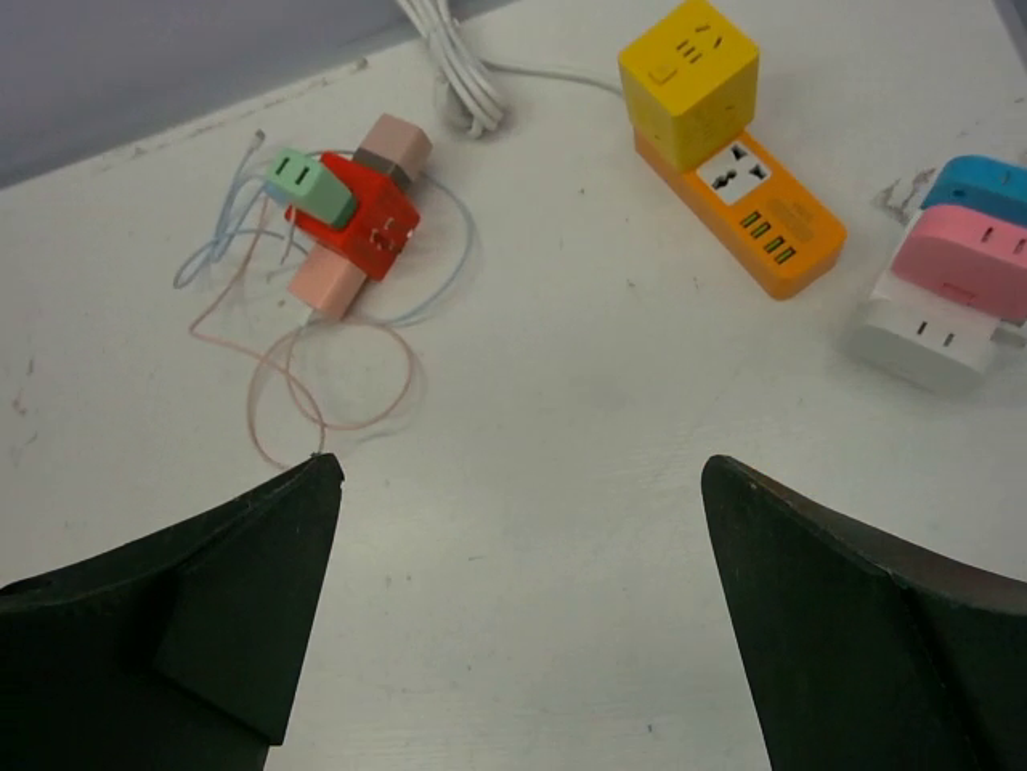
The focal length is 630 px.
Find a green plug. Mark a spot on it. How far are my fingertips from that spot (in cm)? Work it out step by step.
Where the fingertips would meet: at (520, 471), depth ≈ 14.9 cm
Green plug: at (297, 177), depth ≈ 38.5 cm
Ahead = object depth - fingertip depth = 38.5 - 14.9 = 23.6 cm
Right of the fingertips ≈ -13.9 cm
Down from the fingertips ≈ -15.2 cm
Total distance = √(ahead² + right² + down²) = √(23.6² + (-13.9)² + (-15.2)²) = 31.3 cm
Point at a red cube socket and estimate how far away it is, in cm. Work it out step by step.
Pixel: (373, 240)
Opposite edges: (331, 248), (381, 173)
Span in pixels = √((381 - 331)² + (248 - 173)²) = 90 px
True span ≈ 6.0 cm
Depth = focal length × true span / span in pixels = 630 × 6.0 / 90 = 42.0 cm
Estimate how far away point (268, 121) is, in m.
0.544
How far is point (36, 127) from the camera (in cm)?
59.7
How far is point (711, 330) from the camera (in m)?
0.402
